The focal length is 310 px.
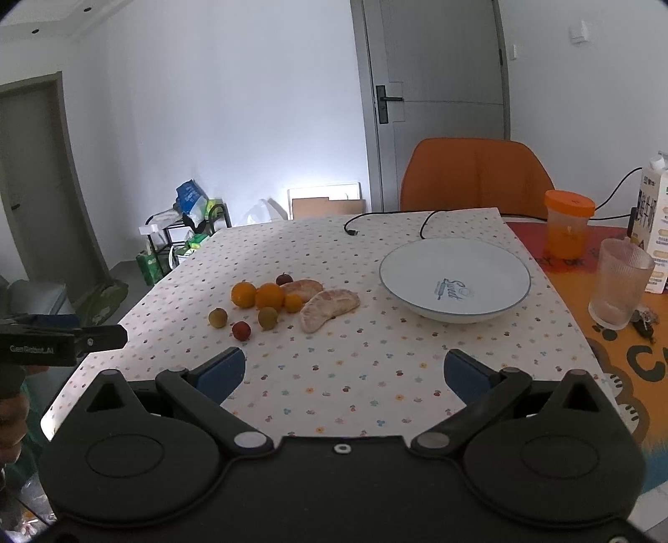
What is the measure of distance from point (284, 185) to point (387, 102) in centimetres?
83.7

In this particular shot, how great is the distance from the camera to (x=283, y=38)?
145.9 centimetres

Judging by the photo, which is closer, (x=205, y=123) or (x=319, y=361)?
(x=319, y=361)

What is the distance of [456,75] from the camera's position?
145.0 centimetres

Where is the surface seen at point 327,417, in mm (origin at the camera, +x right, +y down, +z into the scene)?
(-15, 131, 269)

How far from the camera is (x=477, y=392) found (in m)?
0.094

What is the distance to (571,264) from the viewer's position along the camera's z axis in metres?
0.451

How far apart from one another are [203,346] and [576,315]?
1.665ft

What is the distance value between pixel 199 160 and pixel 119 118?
899mm

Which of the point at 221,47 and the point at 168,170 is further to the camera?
the point at 168,170

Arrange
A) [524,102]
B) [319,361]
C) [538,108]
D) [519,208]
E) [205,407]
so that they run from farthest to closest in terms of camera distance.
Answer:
[524,102] > [538,108] > [519,208] > [319,361] > [205,407]

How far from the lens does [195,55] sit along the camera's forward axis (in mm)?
1522

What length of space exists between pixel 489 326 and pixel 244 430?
35.2 cm

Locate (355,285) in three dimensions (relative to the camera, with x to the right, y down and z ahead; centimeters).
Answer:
(1.7, 1.4, 46.4)

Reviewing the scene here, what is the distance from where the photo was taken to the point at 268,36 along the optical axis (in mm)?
1456

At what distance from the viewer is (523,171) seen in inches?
30.36

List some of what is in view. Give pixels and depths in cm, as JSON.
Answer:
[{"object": "dotted cloth", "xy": [334, 376], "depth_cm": 31.5}, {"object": "empty white bowl", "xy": [454, 280], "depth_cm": 43.9}]

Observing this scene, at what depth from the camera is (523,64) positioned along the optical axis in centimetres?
114.5
